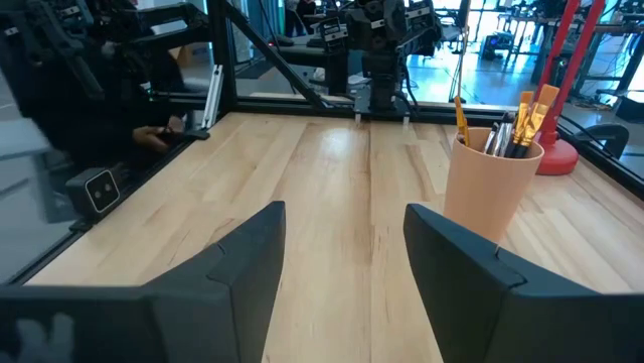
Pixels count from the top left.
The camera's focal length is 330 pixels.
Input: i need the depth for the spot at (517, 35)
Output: 4.60 meters
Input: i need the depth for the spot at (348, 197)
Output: 0.46 meters
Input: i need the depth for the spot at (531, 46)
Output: 4.54 meters
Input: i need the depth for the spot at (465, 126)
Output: 0.32 meters
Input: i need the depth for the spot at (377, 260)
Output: 0.35 meters
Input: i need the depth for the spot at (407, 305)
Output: 0.30 meters
